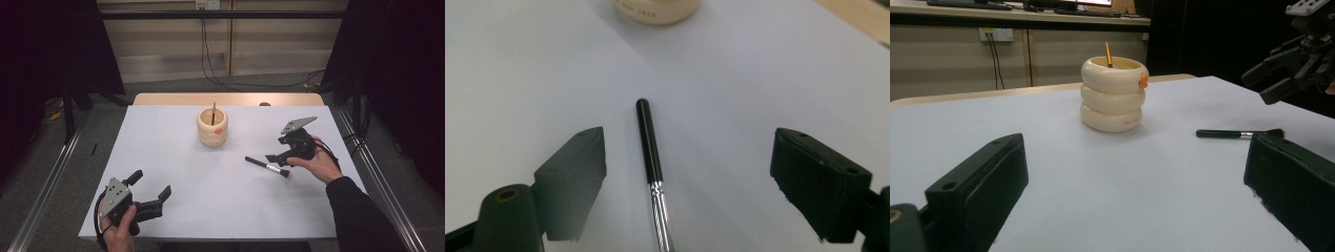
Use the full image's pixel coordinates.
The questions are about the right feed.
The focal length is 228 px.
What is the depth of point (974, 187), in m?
0.061
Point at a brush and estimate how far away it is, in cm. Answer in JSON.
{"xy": [1230, 134], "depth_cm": 36.9}
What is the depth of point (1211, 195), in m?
0.253
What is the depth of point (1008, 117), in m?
0.370
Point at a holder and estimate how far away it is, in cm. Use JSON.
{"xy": [1113, 94], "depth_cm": 32.1}
